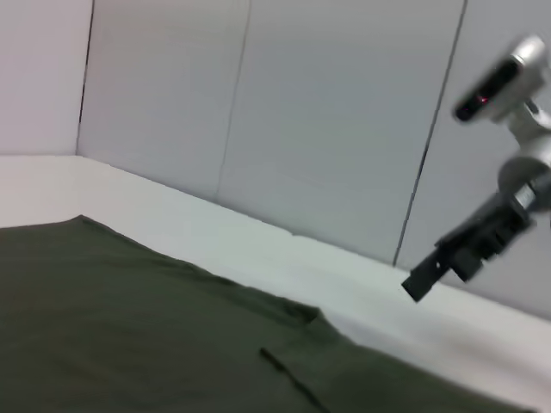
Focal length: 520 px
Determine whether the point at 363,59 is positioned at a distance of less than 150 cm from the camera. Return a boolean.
True
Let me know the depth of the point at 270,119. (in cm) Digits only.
98.4
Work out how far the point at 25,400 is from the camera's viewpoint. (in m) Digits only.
0.367
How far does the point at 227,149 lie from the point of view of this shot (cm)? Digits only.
103.5
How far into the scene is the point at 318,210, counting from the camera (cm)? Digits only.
96.3
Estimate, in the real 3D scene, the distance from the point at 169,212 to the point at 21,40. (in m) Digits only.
0.466
